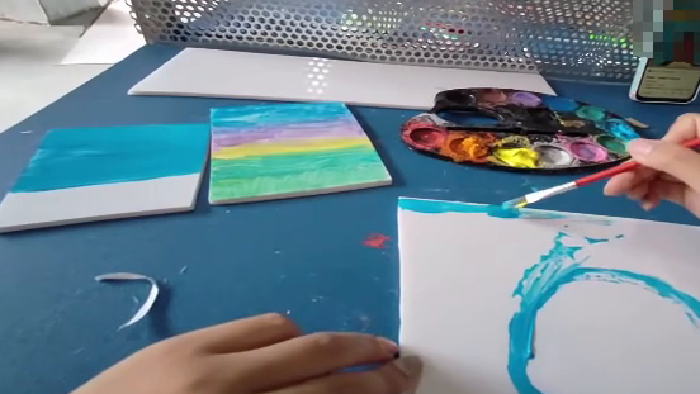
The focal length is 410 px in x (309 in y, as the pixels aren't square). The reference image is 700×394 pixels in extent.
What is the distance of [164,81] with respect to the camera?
0.395 metres

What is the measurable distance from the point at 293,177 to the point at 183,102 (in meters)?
0.159

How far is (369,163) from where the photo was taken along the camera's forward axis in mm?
294

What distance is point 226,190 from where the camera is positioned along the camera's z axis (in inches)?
10.71

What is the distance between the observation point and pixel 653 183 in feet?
0.702

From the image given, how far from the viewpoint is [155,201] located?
263mm

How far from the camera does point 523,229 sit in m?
0.245

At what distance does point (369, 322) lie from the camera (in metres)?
0.208

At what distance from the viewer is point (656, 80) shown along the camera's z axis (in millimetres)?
378

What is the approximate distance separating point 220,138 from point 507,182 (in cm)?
21.4

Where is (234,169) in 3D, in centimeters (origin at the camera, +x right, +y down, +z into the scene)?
(-7.4, -2.6, 28.8)

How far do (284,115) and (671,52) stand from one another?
0.428 meters

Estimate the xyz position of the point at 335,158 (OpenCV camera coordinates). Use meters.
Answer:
(-0.010, -0.037, 0.298)

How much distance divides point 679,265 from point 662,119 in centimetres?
29.0

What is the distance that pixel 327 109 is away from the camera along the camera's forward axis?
353 millimetres

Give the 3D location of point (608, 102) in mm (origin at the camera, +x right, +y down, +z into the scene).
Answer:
(291, -138, 408)

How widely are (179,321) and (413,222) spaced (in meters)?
0.127
